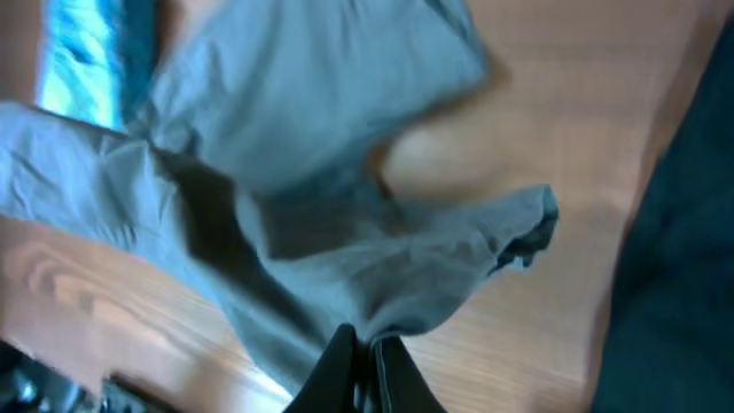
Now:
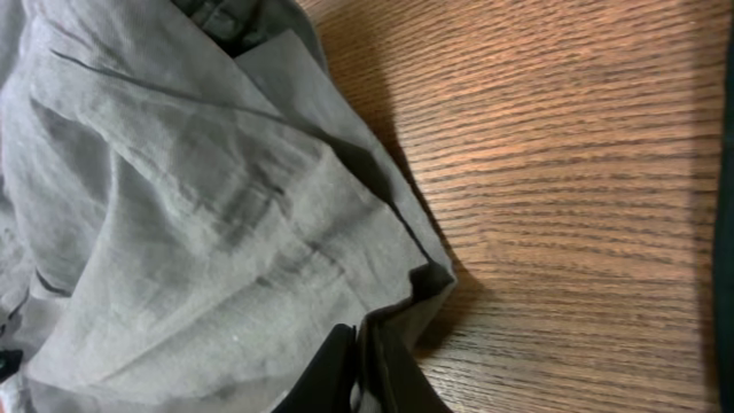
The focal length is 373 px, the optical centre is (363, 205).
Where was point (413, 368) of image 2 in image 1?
on the gripper
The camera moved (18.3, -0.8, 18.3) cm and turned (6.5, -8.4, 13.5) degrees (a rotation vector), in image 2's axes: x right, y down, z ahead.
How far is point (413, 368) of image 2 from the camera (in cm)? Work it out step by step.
Same point in image 1: it moves with the camera, so can't triangulate
Depth ≈ 6.8 cm
